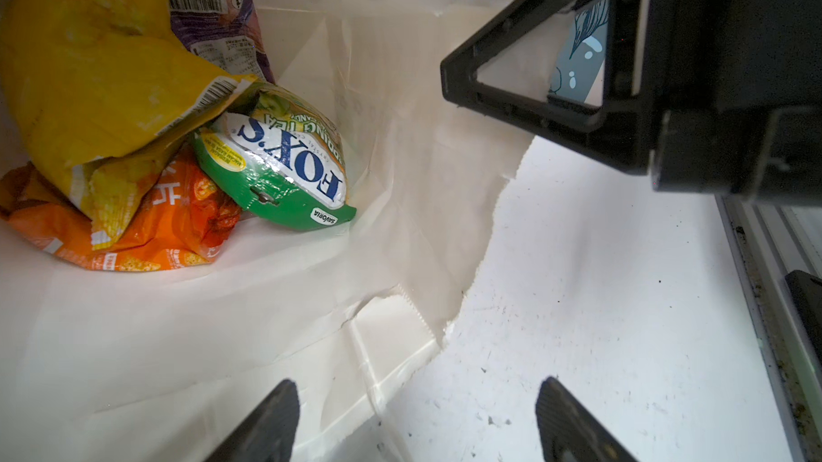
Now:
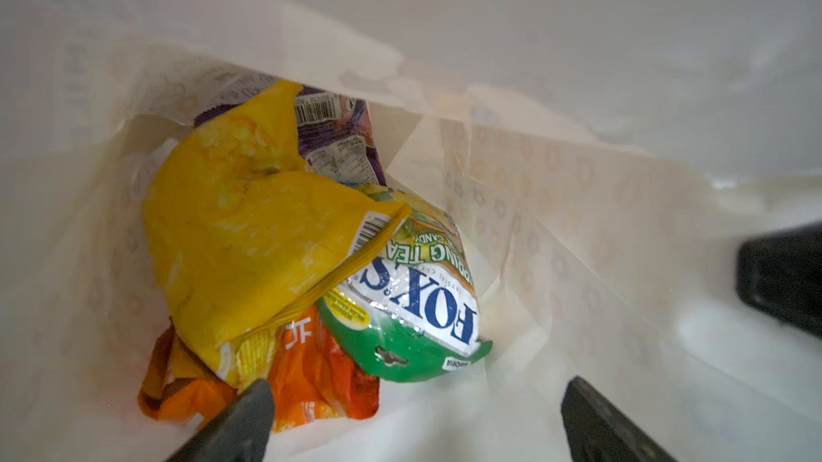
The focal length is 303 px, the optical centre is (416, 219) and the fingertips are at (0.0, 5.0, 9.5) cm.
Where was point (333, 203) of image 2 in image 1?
[191, 69]
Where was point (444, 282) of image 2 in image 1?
[313, 148]
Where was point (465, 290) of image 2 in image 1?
[332, 162]
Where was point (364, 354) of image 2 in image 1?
[239, 192]
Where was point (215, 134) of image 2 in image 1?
out of view
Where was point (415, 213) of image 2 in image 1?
[290, 96]
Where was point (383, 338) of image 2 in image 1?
[257, 180]
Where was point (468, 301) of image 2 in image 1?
[335, 171]
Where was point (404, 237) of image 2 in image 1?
[281, 114]
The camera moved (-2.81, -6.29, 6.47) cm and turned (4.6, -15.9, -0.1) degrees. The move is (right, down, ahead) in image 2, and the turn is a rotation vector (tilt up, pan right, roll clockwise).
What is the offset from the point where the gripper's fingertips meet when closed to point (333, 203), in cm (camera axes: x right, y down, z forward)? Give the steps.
In image 1: (191, 69)
Lens distortion: small, but non-square pixels can throw off triangulation
Depth by eye ≈ 13.8 cm
Right of the camera = (x − centre x) × depth / focal length = (333 − 416) × 13.8 / 303 = -3.8 cm
Down from the camera = (y − centre y) × depth / focal length = (203 − 219) × 13.8 / 303 = -0.7 cm
Offset = (right, down, depth) − fingertips = (-3.8, -0.7, 13.8) − (0.0, 5.0, 9.5) = (-3.8, -5.7, 4.3) cm
Between the fingers? no
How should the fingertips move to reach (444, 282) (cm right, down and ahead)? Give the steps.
In image 1: (313, 148)
Lens distortion: small, but non-square pixels can throw off triangulation
Depth by eye ≈ 16.7 cm
Right of the camera ≈ 1.6 cm
Down from the camera ≈ 3.3 cm
Offset = (right, down, depth) − fingertips = (1.6, 3.3, 16.7) − (0.0, 5.0, 9.5) = (1.6, -1.7, 7.2) cm
Between the fingers? no
